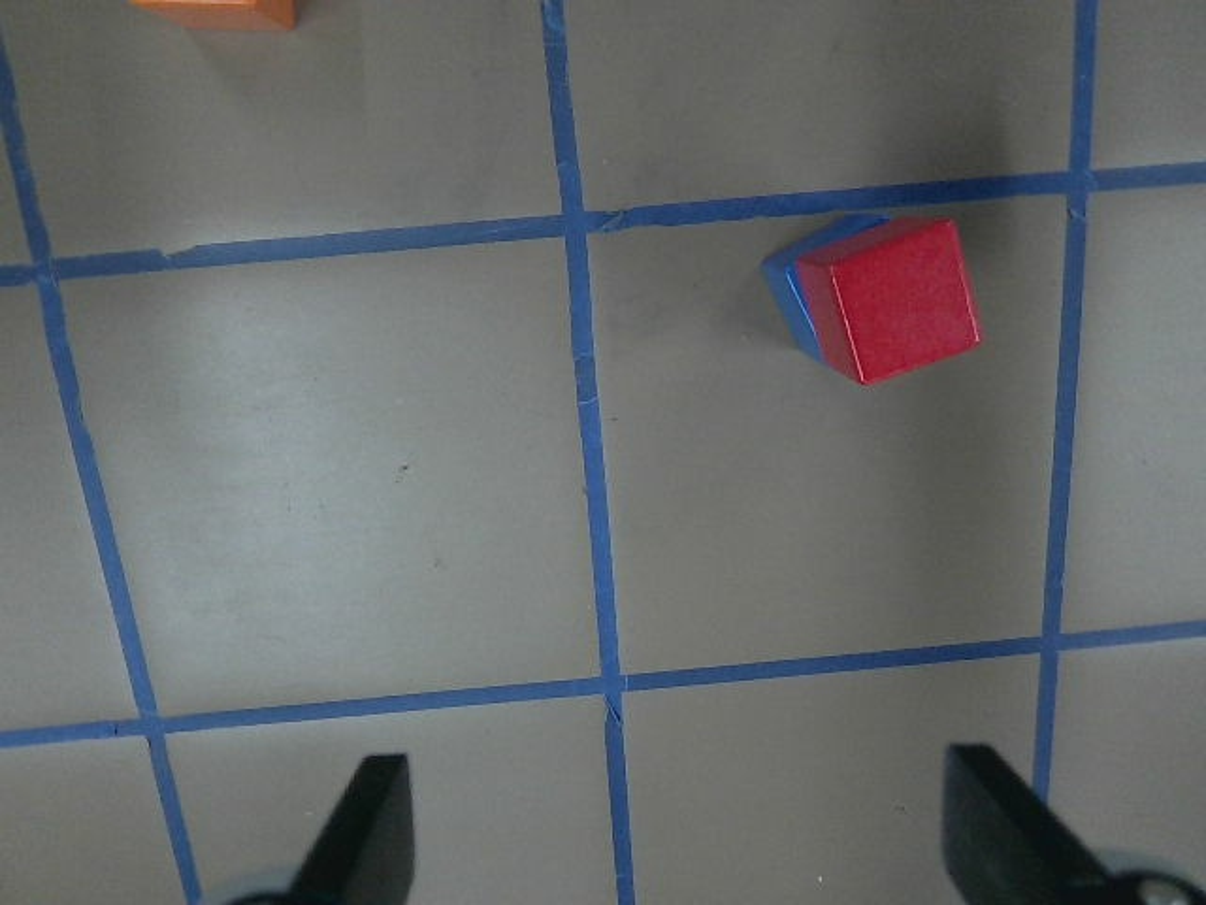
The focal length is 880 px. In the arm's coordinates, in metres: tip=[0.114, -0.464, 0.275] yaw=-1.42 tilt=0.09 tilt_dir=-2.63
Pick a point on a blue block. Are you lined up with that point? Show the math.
Blue block: at (781, 264)
Spot straight below the gripper: (612, 457)
Gap right in the picture: about 0.074 m
Gap up in the picture: about 0.092 m
Picture right, in the arm's axes = (cos(yaw), sin(yaw)) = (cos(-1.42), sin(-1.42)) = (0.150, -0.989)
Picture up, in the arm's axes = (-sin(yaw), cos(yaw)) = (0.989, 0.150)
Move = gap right * picture right + gap up * picture up = 0.074 * (0.150, -0.989) + 0.092 * (0.989, 0.150) = (0.102, -0.059) m
Target = tip + move = (0.114, -0.464) + (0.102, -0.059) = (0.216, -0.523) m
Length of the move = sqrt(0.102^2 + (-0.059)^2) = 0.118 m
Lined up (within 0.02 m)? 0.118 >= 0.02, so no
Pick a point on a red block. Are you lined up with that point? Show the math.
Red block: at (890, 287)
Spot straight below the gripper: (612, 457)
Gap right in the picture: about 0.098 m
Gap up in the picture: about 0.082 m
Picture right, in the arm's axes = (cos(yaw), sin(yaw)) = (cos(-1.42), sin(-1.42)) = (0.150, -0.989)
Picture up, in the arm's axes = (-sin(yaw), cos(yaw)) = (0.989, 0.150)
Move = gap right * picture right + gap up * picture up = 0.098 * (0.150, -0.989) + 0.082 * (0.989, 0.150) = (0.096, -0.085) m
Target = tip + move = (0.114, -0.464) + (0.096, -0.085) = (0.210, -0.549) m
Length of the move = sqrt(0.096^2 + (-0.085)^2) = 0.128 m
Lined up (within 0.02 m)? 0.128 >= 0.02, so no
